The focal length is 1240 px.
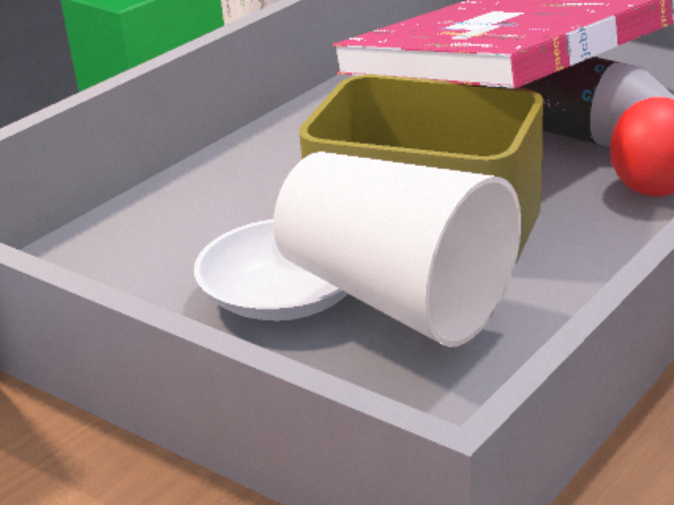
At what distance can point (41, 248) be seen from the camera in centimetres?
78.1

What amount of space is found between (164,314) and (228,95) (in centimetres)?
34.9

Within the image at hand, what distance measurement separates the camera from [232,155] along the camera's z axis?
87.6 centimetres

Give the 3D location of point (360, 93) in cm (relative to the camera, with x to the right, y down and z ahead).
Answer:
(1.5, -10.1, 79.4)

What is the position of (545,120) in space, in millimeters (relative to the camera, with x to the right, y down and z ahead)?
(144, -91, 849)

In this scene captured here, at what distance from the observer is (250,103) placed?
0.92 metres

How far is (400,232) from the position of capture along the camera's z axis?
0.60 metres

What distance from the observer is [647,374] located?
61.2 centimetres

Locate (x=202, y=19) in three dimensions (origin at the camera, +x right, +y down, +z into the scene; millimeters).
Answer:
(-255, -445, 2418)

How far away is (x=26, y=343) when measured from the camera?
2.121 feet

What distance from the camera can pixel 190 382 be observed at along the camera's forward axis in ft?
1.87

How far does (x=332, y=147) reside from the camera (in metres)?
0.71

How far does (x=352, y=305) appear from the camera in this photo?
0.70 m
